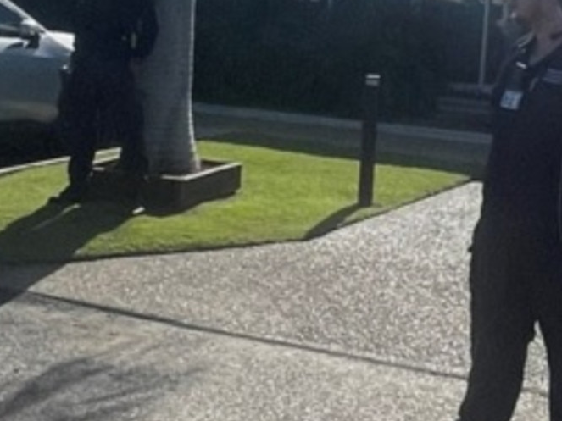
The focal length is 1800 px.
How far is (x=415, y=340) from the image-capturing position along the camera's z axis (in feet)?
27.7

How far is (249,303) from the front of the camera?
9.00 metres

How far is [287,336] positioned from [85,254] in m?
1.80

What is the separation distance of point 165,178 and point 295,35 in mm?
9056

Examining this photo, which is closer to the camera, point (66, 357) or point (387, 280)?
point (66, 357)

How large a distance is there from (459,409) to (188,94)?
541 centimetres

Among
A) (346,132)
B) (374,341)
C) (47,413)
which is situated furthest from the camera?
(346,132)

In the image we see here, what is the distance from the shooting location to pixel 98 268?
31.4 ft

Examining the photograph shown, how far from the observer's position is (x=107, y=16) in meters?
10.7

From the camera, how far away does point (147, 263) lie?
9.75 metres

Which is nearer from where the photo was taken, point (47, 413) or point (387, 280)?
point (47, 413)

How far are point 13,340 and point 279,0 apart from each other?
13.5m

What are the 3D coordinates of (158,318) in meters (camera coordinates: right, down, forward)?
(-0.59, 0.52, 8.60)

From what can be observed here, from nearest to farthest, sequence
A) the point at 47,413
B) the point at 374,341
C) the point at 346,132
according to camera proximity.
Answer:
the point at 47,413 < the point at 374,341 < the point at 346,132

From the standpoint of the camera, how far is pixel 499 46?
68.0 ft

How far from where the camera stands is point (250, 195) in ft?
39.5

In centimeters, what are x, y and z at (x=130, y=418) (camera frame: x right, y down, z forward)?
(-58, 80, 690)

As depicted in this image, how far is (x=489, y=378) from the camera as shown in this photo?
252 inches

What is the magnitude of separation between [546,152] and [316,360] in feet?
7.41

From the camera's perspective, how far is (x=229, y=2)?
20199 mm

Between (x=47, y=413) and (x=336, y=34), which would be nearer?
(x=47, y=413)

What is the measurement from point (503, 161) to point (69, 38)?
8290 millimetres

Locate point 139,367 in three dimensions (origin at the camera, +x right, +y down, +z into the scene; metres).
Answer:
(-0.61, 0.67, 7.70)
